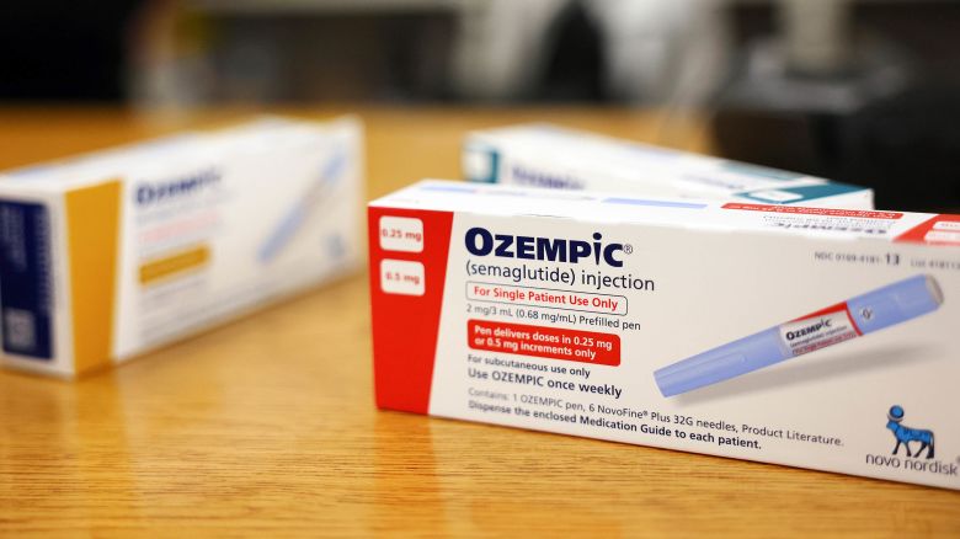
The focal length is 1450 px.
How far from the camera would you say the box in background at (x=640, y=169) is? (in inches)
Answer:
21.1 in
